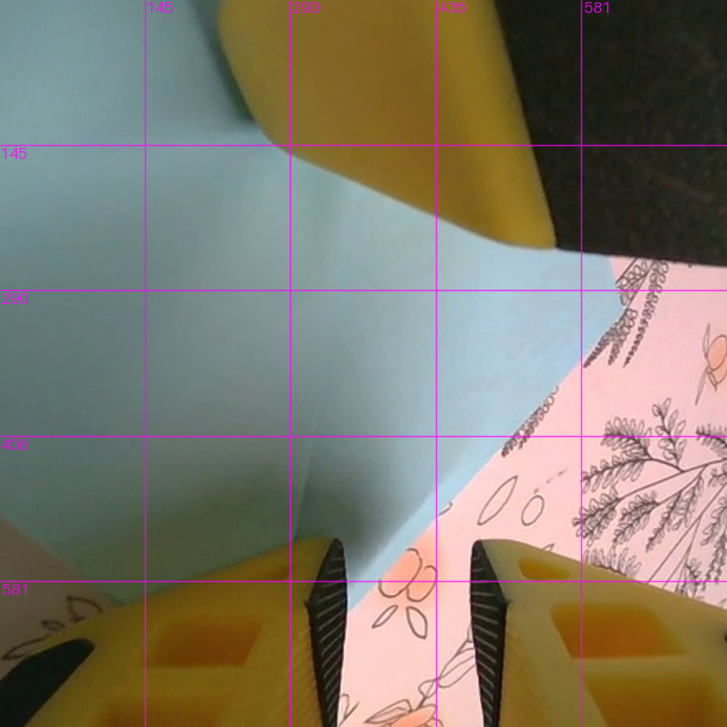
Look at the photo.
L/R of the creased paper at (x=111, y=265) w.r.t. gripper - left
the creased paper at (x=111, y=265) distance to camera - 0.070 m
